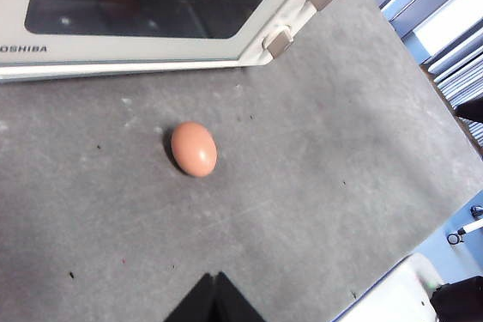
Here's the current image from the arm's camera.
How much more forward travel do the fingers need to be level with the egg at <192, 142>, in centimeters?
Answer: 27.2cm
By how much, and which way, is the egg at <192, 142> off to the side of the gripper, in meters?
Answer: left 0.023m
